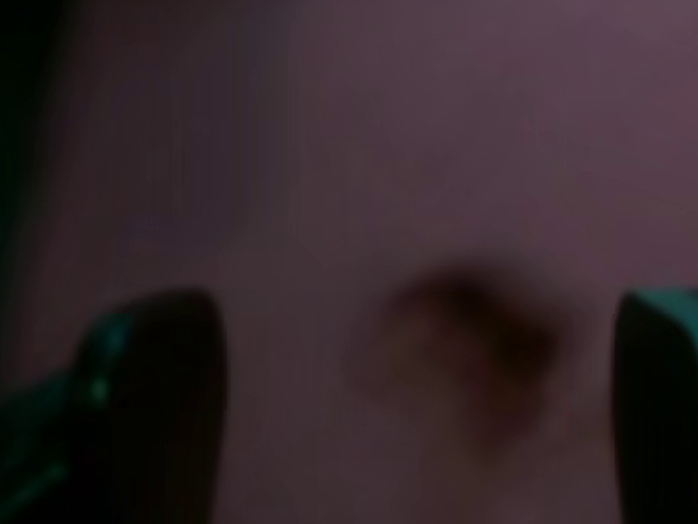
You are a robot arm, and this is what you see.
Q: What distance separates the point at [435, 70] from the point at [408, 24]?
Options: 2.2 cm | 1.1 cm | 4.4 cm | 0.6 cm
A: 2.2 cm
Q: Straight-line distance, the point at [182, 9] to the point at [514, 309]?
Options: 51.4 cm | 23.8 cm | 16.2 cm | 35.0 cm
A: 16.2 cm
Q: From the camera, how far is the point at [514, 309]?
Options: 30.5 cm | 21.7 cm
A: 30.5 cm
Q: Looking at this photo, what's the depth of the point at [408, 24]?
Options: 35.2 cm | 21.8 cm
A: 35.2 cm
Q: Where along the depth axis is the point at [71, 208], counting from the camera?
Options: 27.7 cm | 16.4 cm
A: 27.7 cm
Q: What's the difference between how far the point at [435, 70] is and how far the point at [106, 197] is from the camera?
Options: 1.5 cm | 2.4 cm | 6.4 cm | 3.9 cm
A: 6.4 cm
